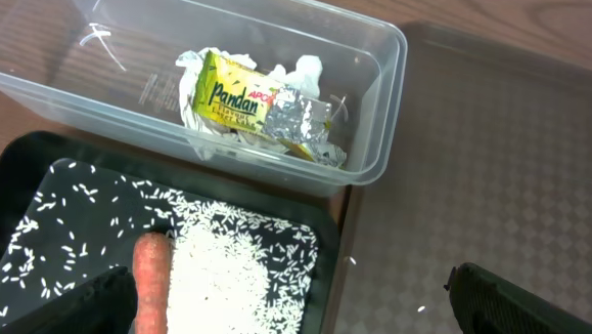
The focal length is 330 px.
Q1. Estimate the real-world distance between the spot at <283, 23> and the black tray at <21, 185>. Round it.
A1. 25 cm

Q2. Which is closest to the camera between the spot at <283, 23> and the spot at <509, 317>?
A2. the spot at <509, 317>

Q3. Which is nearer to us in this shot, the spot at <475, 296> or the spot at <257, 12>?
A3. the spot at <475, 296>

